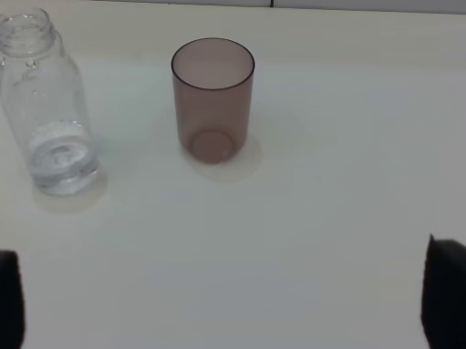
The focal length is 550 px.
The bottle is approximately 0.062m in width.
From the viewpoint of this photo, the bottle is 0.419m away.
